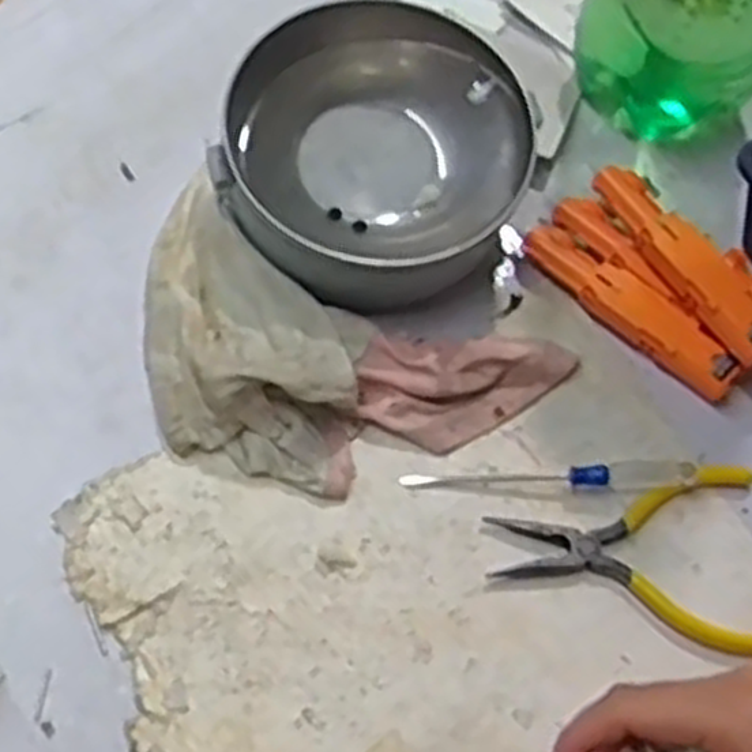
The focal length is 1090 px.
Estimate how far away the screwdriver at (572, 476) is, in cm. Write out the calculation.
Opposite edges: (400, 476), (695, 474)
True span across the line of sight: about 13.3 cm
Span in the image = sqrt((695 - 400)^2 + (476 - 474)^2) = 295 px
Distance from the camera = focal length * true span / span in the image = 1090 * 13.3 / 295 = 49.1 cm
